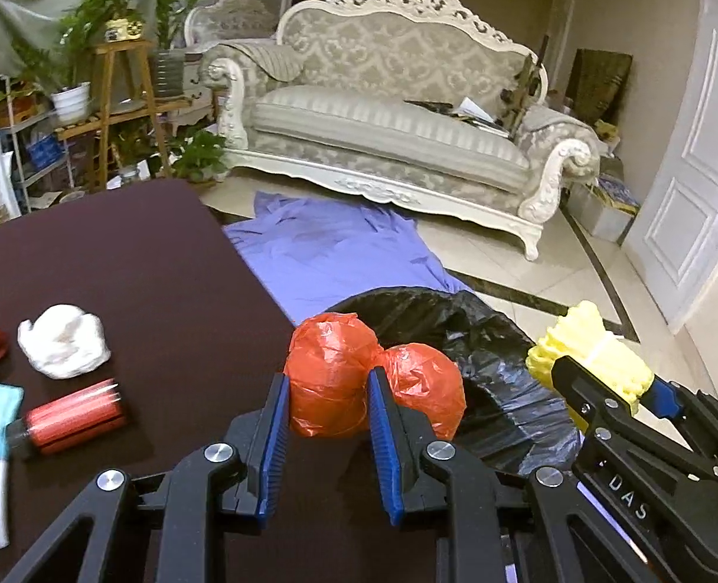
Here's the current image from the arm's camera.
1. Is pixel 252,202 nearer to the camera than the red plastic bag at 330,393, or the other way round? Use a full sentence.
Of the red plastic bag at 330,393 and pixel 252,202, the shallower in depth is the red plastic bag at 330,393.
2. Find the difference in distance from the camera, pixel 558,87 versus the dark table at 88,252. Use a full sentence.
Seen from the camera, pixel 558,87 lies further off than the dark table at 88,252 by about 311.5 centimetres.
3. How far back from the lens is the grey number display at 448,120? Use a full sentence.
I don't see the grey number display anywhere in the frame.
